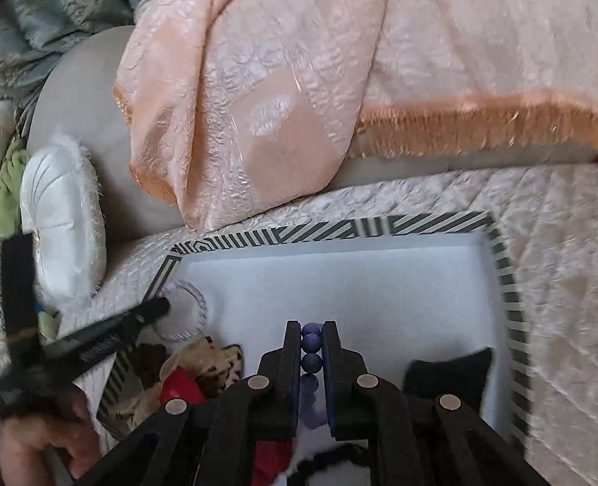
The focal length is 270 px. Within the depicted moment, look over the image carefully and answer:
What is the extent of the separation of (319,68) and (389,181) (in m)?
0.147

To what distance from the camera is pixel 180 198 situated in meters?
0.335

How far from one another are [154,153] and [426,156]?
0.334 meters

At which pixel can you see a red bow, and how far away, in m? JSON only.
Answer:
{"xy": [182, 388], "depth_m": 0.152}

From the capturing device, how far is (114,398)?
19.0 centimetres

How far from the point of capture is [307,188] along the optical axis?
293 mm

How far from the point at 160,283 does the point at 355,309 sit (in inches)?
8.67

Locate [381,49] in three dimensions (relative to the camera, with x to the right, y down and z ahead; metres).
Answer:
(0.071, -0.174, 0.183)

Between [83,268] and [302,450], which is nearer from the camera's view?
[302,450]

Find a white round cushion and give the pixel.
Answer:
(61, 224)

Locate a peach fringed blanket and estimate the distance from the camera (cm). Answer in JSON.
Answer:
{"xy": [303, 64], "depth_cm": 20.8}

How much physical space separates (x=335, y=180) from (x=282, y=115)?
3.89 inches

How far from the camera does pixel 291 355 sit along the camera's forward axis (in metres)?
0.091

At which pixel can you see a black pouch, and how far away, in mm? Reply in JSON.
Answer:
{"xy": [450, 371], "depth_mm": 108}

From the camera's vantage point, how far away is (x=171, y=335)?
0.243 m

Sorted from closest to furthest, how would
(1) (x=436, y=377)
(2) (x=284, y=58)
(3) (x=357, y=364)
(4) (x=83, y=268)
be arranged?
1. (3) (x=357, y=364)
2. (1) (x=436, y=377)
3. (2) (x=284, y=58)
4. (4) (x=83, y=268)

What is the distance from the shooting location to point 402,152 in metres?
0.247

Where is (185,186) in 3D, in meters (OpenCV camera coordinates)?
(-0.147, -0.074, 0.318)

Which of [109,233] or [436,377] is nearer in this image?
[436,377]

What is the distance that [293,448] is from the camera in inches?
5.25

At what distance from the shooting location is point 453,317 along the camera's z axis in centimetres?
15.5
